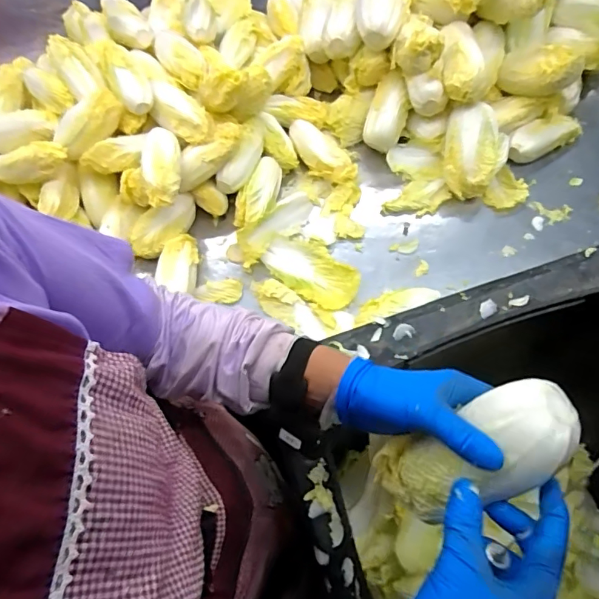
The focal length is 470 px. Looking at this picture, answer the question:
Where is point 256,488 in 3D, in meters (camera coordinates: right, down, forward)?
(-0.043, 0.190, 0.470)

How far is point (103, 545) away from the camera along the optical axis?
0.231m

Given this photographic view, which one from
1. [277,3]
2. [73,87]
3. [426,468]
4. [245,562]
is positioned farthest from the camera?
[277,3]

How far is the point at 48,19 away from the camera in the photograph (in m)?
1.046

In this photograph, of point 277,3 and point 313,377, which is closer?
point 313,377

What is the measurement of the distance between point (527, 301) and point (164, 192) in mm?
517

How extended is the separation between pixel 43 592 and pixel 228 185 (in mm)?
659

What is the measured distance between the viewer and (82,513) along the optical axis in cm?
22.4

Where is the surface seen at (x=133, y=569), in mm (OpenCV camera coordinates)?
(-85, 139, 242)

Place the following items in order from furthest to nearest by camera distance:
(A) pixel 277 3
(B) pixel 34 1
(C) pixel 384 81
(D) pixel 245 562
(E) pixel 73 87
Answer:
(B) pixel 34 1, (A) pixel 277 3, (C) pixel 384 81, (E) pixel 73 87, (D) pixel 245 562

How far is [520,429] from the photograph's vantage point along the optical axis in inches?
12.50

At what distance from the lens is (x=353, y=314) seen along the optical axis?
0.723 meters

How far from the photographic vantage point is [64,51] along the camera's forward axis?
0.747 m

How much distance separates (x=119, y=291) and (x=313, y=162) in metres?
0.539

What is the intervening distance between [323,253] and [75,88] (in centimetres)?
46.6

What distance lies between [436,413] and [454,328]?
0.763ft

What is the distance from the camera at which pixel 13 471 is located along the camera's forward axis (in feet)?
0.683

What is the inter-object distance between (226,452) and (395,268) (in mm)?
437

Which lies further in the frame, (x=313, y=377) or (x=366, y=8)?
(x=366, y=8)

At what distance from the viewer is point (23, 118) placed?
743 millimetres

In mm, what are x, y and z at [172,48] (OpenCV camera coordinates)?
(-213, -425, 801)

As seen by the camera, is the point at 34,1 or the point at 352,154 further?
the point at 34,1

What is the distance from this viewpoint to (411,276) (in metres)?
0.772
